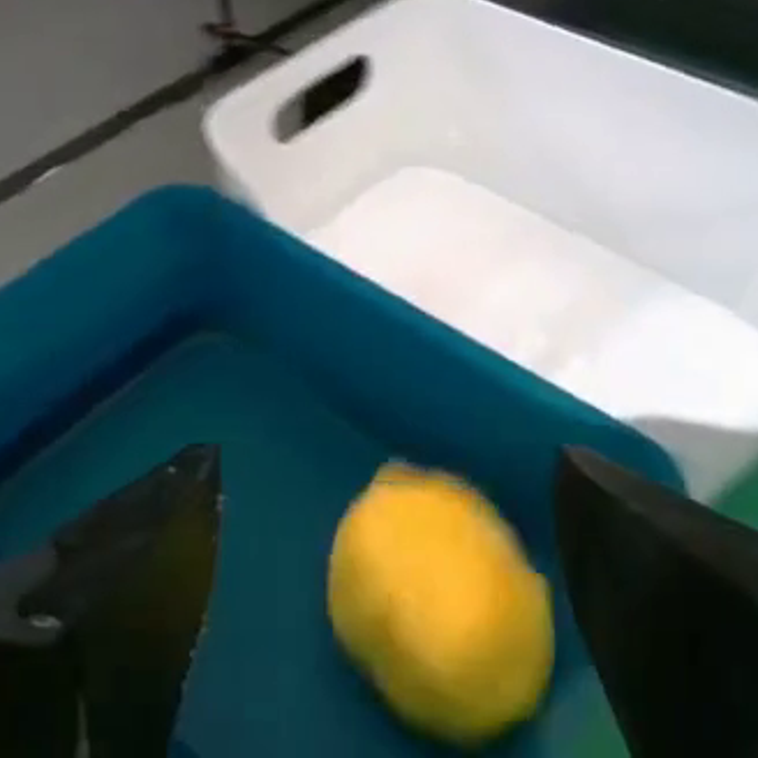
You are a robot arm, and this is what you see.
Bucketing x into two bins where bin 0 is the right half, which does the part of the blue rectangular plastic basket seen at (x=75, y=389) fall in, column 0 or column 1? column 1
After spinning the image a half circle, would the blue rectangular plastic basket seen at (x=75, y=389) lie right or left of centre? right
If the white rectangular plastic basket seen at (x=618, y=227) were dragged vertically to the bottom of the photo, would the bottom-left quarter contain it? no
